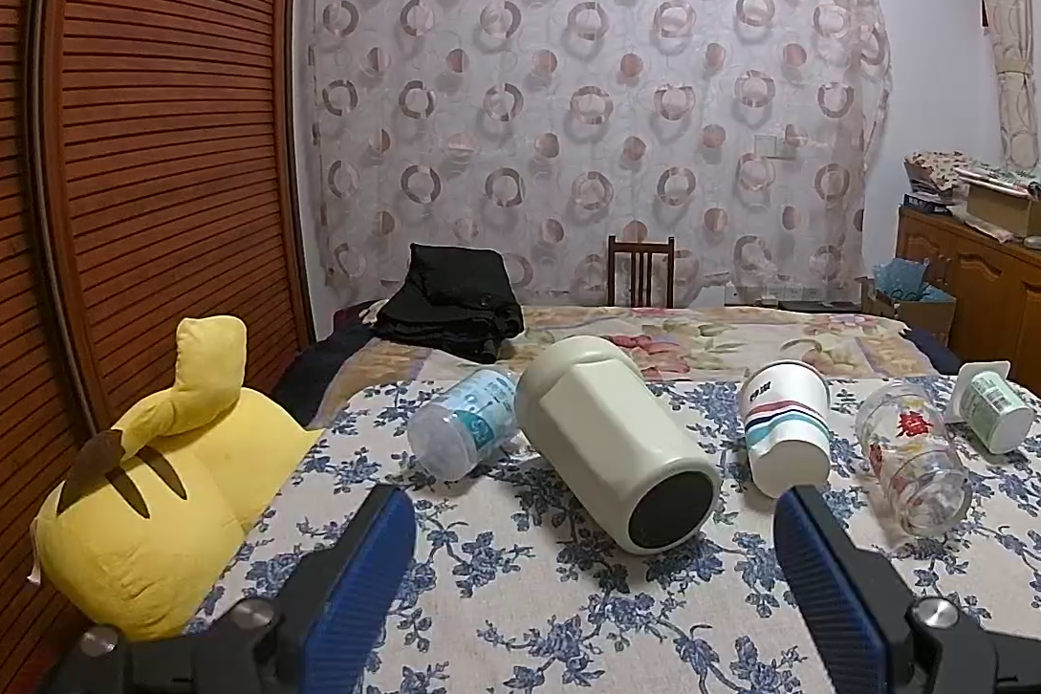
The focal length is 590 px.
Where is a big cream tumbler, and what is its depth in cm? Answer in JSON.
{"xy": [614, 443], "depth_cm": 31.4}
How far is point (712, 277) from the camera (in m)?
2.27
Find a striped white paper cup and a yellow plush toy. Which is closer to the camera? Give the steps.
Striped white paper cup: at (784, 433), depth ≈ 35.4 cm
Yellow plush toy: at (153, 469), depth ≈ 49.4 cm
Comparison: 35.4 < 49.4
Closer to the camera: striped white paper cup
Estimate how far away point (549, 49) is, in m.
1.97
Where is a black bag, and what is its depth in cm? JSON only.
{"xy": [454, 302], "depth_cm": 131.8}
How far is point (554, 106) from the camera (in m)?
2.04
